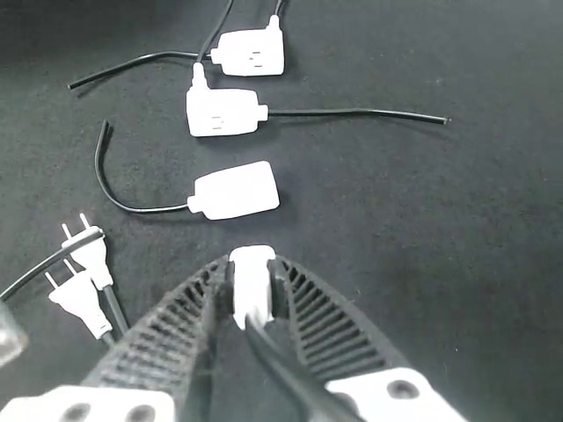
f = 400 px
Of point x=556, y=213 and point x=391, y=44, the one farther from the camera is point x=391, y=44.
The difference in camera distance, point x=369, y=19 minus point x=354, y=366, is 24 centimeters.
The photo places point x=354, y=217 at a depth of 25 centimeters.
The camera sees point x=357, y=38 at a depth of 32 centimeters.
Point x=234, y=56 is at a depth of 29 centimeters.
